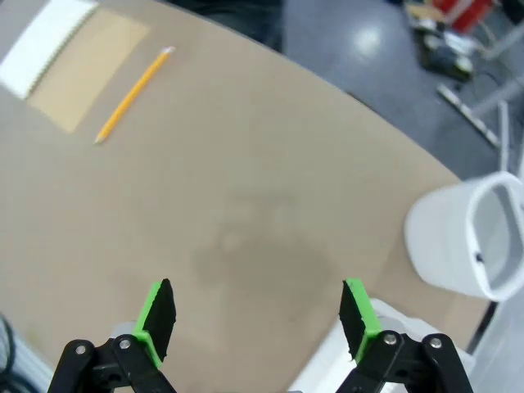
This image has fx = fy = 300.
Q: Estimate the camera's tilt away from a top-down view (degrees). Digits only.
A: 7
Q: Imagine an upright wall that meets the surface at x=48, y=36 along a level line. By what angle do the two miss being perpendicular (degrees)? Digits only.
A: 1
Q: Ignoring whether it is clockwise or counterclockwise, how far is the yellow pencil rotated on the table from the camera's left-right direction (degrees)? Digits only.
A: 57
